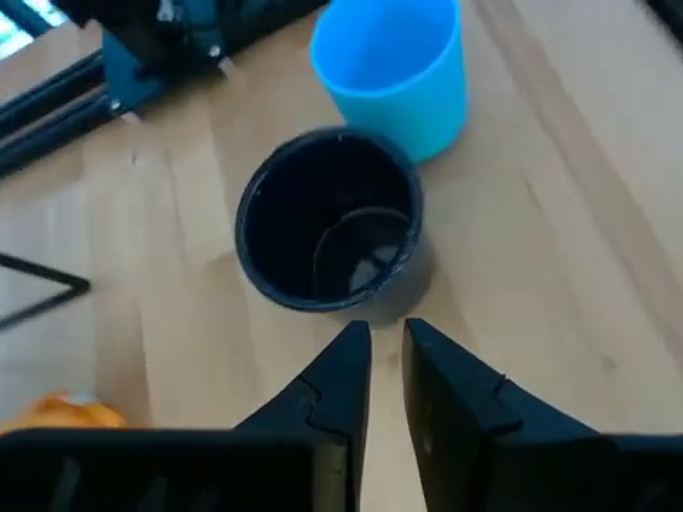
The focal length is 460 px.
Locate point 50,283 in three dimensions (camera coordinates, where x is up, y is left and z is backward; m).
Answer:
(-0.025, 0.260, -0.411)

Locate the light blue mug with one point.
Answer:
(400, 71)

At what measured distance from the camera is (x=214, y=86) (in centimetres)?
42.6

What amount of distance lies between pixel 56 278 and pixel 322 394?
39.8 centimetres

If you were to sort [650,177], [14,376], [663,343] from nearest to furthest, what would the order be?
[663,343]
[650,177]
[14,376]

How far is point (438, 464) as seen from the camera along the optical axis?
0.077m

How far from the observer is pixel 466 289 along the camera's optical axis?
0.288 metres

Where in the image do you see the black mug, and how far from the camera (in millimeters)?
(332, 239), 329 millimeters

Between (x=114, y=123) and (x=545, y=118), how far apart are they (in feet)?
1.292

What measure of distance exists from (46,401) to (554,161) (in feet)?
1.323

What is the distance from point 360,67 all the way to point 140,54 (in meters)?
0.226

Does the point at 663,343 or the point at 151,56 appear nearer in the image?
the point at 663,343

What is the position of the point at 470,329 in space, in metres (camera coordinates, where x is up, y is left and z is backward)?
(-0.045, -0.079, -0.280)

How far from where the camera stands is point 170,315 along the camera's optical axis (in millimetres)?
358

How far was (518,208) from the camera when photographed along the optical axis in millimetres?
294

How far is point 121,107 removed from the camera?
0.419 meters

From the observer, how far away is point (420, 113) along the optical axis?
265mm

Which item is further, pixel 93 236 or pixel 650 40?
pixel 93 236

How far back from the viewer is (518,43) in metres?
0.333
